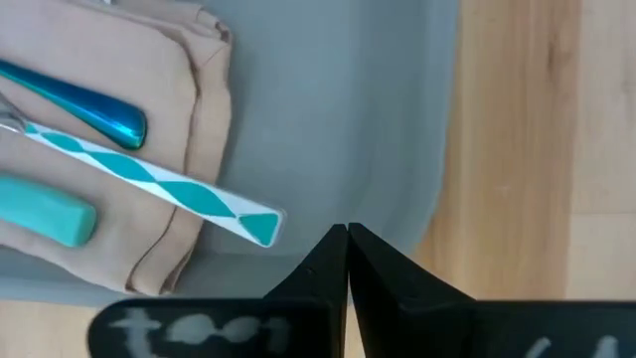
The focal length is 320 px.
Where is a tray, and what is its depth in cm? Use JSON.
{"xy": [341, 71], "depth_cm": 13.2}
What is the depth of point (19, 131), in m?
0.14
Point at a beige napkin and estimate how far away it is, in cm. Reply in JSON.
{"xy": [140, 50], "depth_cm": 12.9}
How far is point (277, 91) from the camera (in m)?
0.14
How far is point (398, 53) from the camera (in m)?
0.13
